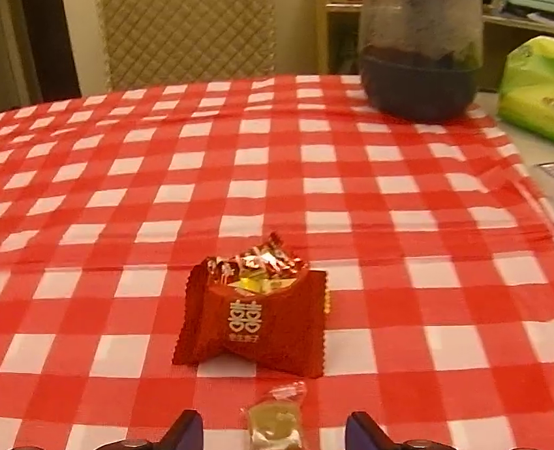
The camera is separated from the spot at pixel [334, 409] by 20 centimeters.
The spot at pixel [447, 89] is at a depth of 44 centimeters.
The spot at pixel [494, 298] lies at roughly 25 centimeters from the camera.
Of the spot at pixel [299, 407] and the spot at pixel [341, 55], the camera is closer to the spot at pixel [299, 407].
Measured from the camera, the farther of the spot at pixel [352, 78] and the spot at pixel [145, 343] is the spot at pixel [352, 78].
